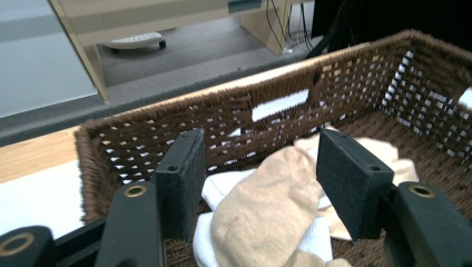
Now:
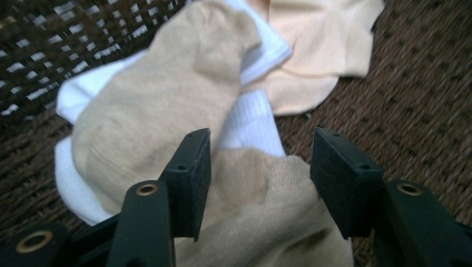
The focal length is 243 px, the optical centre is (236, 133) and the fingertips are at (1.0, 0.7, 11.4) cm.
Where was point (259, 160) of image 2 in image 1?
[318, 263]
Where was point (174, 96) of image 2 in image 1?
[275, 209]
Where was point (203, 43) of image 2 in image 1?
[293, 177]
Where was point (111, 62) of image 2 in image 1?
[232, 171]
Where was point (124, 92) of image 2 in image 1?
[245, 197]
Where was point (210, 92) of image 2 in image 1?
[297, 213]
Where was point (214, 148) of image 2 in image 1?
[294, 249]
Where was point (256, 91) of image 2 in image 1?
[322, 218]
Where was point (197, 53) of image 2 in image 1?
[290, 185]
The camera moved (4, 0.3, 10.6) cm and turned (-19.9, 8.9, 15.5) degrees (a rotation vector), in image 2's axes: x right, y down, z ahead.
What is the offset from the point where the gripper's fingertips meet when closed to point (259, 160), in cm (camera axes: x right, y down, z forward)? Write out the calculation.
Match in image 1: (318, 263)
Lens distortion: small
Without the rotation = (318, 263) rotated by (19.9, -8.9, -15.5) degrees = (289, 148)
Shift in x = 289 − 259 = 30 px
Pixels from centre = 289 − 236 = 53 px
Depth = (focal length × move right − pixels from centre × move ahead) / shift = (243 × 4 − 53 × 10.6) / 30 = (972 − 561.8) / 30 = 410.2 / 30 = 13.7 cm
Right of the camera = (x − centre x) × depth / focal length = (259 − 236) × 13.7 / 243 = 1.3 cm
Down from the camera = (y − centre y) × depth / focal length = (160 − 133) × 13.7 / 243 = 1.5 cm
Offset = (right, down, depth) − fingertips = (1.3, 1.5, 13.7) − (1.0, 0.7, 11.4) = (0.3, 0.8, 2.3) cm
Between the fingers? no
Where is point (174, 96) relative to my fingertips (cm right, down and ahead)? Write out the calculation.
Match in image 1: (275, 209)
Lens distortion: small
Without the rotation = (275, 209) rotated by (19.9, -8.9, -15.5) degrees = (243, 115)
Shift in x = 243 − 174 = 69 px
Pixels from centre = 243 − 236 = 7 px
Depth = (focal length × move right − pixels from centre × move ahead) / shift = (243 × 4 − 7 × 10.6) / 69 = (972 − 74.2) / 69 = 897.8 / 69 = 13.0 cm
Right of the camera = (x − centre x) × depth / focal length = (174 − 236) × 13.0 / 243 = -3.3 cm
Down from the camera = (y − centre y) × depth / focal length = (96 − 133) × 13.0 / 243 = -2.0 cm
Offset = (right, down, depth) − fingertips = (-3.3, -2.0, 13.0) − (1.0, 0.7, 11.4) = (-4.3, -2.7, 1.6) cm
Between the fingers? no
